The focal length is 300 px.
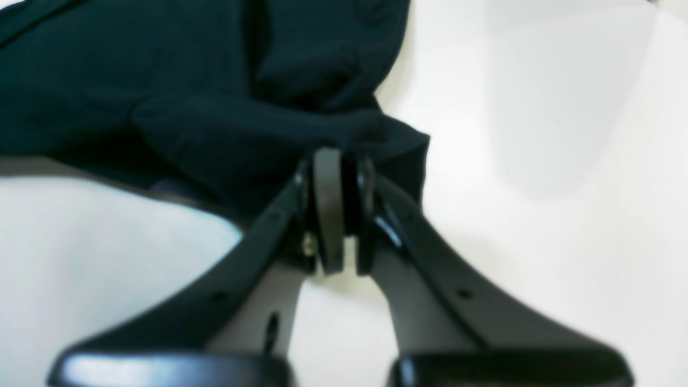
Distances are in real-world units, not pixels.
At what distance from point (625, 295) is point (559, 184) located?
8.0 centimetres

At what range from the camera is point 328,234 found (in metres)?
0.098

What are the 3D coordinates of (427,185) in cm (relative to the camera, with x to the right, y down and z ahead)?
(6.0, -0.6, 21.4)

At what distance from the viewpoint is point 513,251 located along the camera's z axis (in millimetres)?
196

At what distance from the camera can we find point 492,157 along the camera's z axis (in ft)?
0.716

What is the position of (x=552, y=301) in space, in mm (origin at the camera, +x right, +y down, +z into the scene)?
(131, 68, 185)

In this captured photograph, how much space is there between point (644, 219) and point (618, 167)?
0.127 ft

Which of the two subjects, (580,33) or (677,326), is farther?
(580,33)

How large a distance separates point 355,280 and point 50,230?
0.228 metres

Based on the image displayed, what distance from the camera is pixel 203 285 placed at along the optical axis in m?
0.060

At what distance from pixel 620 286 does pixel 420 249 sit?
201mm

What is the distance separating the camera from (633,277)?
18.7cm

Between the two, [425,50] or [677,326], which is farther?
[425,50]

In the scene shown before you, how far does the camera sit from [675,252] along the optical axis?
0.190m

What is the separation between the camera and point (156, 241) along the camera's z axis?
0.686 ft

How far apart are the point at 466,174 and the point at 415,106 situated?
6.8 cm

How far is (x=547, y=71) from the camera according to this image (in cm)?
24.1

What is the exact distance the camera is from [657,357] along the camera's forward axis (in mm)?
172

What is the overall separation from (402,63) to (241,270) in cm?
23.6

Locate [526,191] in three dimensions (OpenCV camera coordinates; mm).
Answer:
(129, -2, 208)
